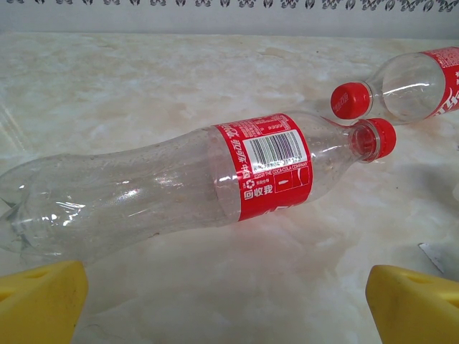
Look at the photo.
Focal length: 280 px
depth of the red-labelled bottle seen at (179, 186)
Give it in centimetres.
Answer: 15.1 centimetres
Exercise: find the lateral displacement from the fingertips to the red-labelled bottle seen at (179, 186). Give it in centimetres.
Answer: 2.5 centimetres to the left
